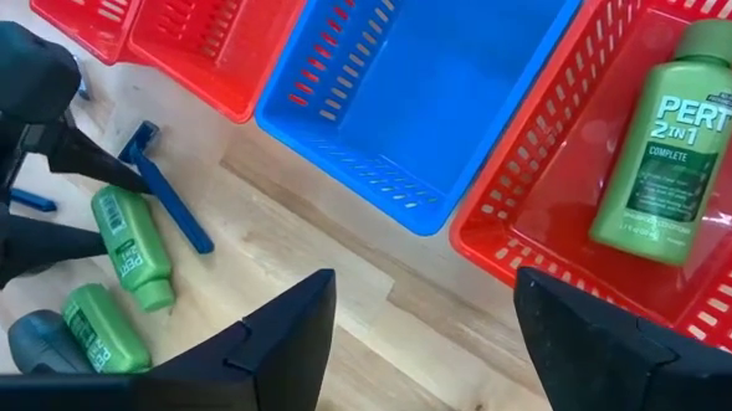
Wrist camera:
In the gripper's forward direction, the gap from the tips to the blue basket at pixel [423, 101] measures 13.9 centimetres.
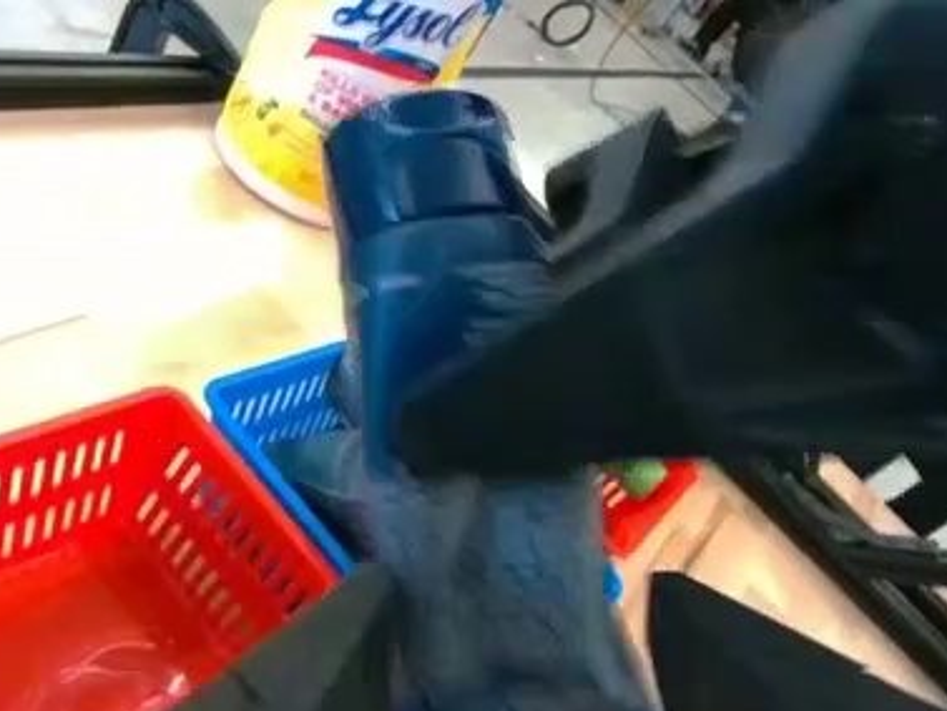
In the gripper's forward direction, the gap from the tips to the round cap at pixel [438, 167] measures 3.1 centimetres.
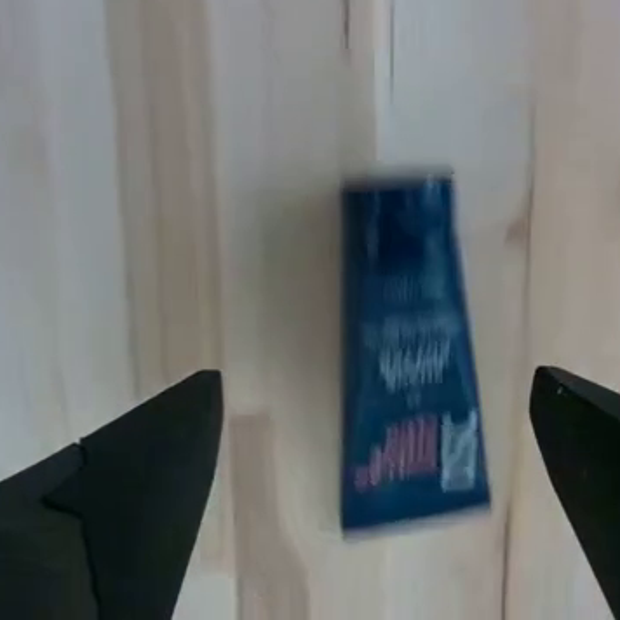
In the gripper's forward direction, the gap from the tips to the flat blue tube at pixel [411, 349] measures 3.3 centimetres.
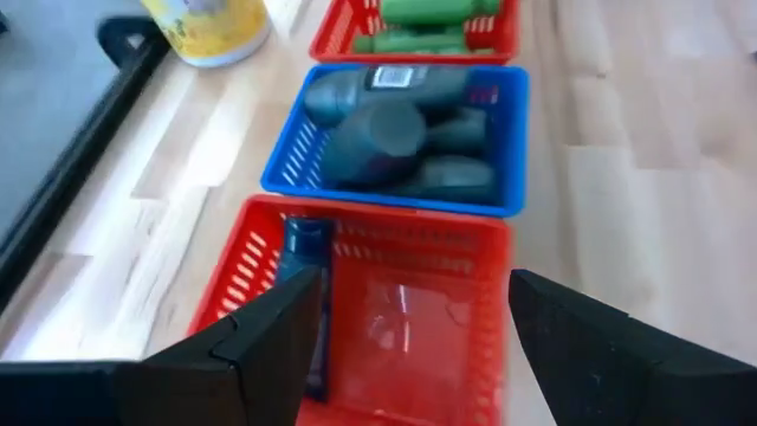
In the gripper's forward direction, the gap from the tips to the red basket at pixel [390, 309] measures 10.7 centimetres.
